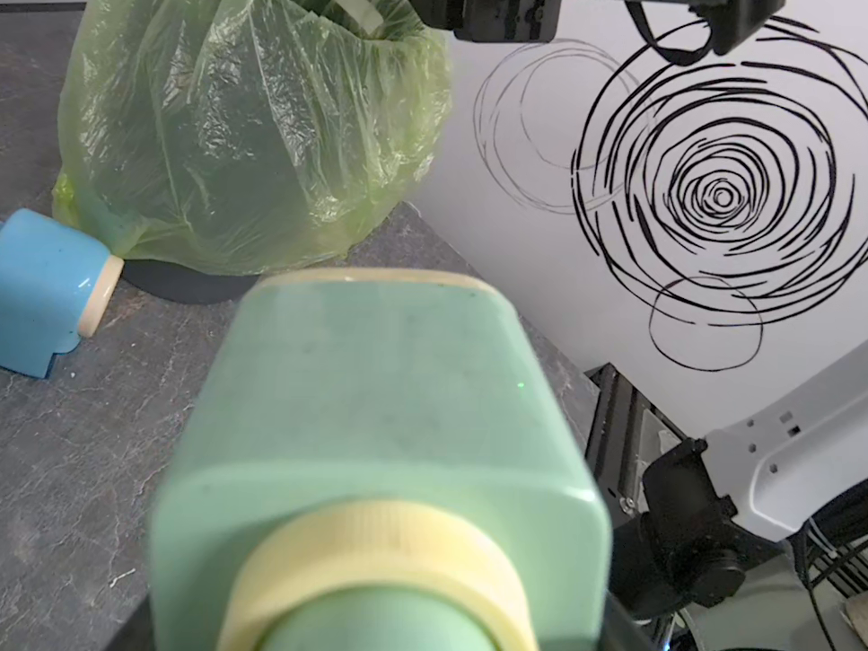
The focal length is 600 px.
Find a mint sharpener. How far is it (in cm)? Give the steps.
Position in the image: (381, 437)
Endpoints: (147, 527), (610, 527)
Size in the image = 610 - 147 = 463 px
True size ~ 5.3 cm
Depth = focal length * true size / size in the image = 600 * 5.3 / 463 = 6.9 cm
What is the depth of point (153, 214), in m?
0.333
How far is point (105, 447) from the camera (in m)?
0.369
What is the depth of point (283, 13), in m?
0.310
